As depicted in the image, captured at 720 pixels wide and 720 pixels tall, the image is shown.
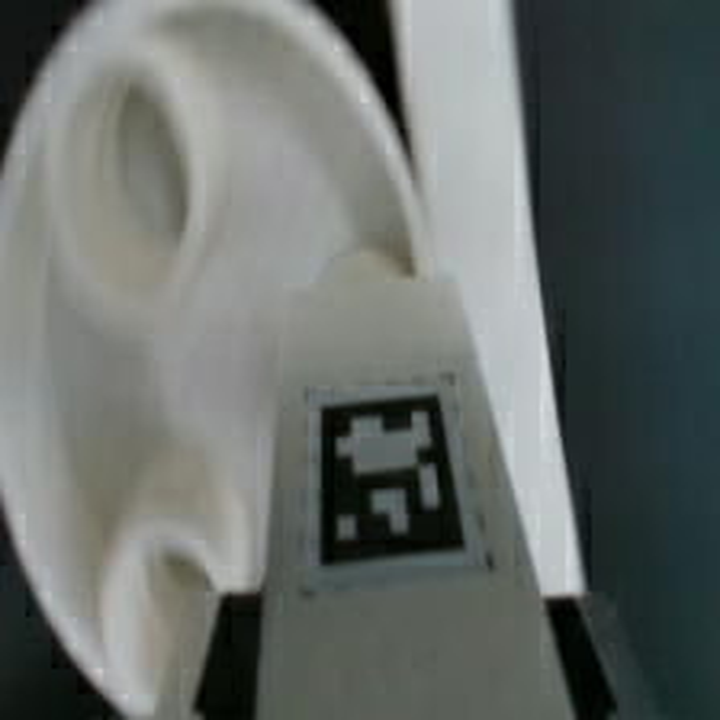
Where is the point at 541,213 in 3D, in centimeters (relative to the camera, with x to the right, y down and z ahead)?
(4.6, -2.1, 13.3)

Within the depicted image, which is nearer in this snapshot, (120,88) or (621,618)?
(120,88)

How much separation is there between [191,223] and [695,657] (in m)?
0.169

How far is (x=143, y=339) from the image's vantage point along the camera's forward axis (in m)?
0.129

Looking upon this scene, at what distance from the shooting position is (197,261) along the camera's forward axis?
0.412ft

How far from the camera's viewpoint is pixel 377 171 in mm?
116

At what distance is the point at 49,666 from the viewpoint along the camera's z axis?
0.158 m

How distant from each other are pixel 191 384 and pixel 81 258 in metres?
0.030

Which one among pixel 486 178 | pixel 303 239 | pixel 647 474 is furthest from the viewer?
pixel 647 474

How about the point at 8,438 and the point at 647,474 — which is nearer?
the point at 8,438

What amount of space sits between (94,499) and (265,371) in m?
0.049

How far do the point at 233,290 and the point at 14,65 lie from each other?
0.060 m

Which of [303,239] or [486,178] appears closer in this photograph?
[486,178]

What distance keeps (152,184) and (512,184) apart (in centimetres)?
8.3

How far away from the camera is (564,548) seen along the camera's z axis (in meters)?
0.120

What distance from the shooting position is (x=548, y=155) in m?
0.130

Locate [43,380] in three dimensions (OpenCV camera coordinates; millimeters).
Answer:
(-79, 4, 125)

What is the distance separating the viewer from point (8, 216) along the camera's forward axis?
103mm

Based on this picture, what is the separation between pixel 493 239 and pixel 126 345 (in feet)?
0.298

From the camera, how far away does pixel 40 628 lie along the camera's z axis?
15.5cm

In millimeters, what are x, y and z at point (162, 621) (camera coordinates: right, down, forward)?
(-53, 40, 134)

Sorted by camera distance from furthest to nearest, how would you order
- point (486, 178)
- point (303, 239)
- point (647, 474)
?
point (647, 474) > point (303, 239) > point (486, 178)

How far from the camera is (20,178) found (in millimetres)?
103
